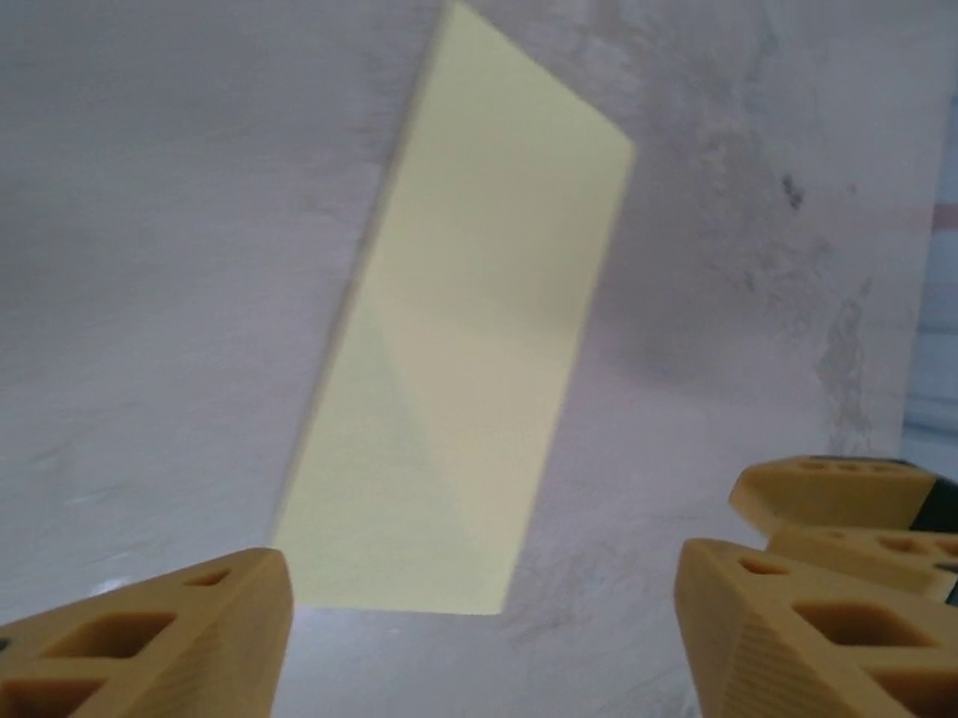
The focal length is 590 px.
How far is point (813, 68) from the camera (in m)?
0.360
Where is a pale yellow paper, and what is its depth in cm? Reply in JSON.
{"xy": [427, 437], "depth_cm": 20.3}
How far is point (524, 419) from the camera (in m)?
0.233
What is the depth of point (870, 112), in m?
0.429
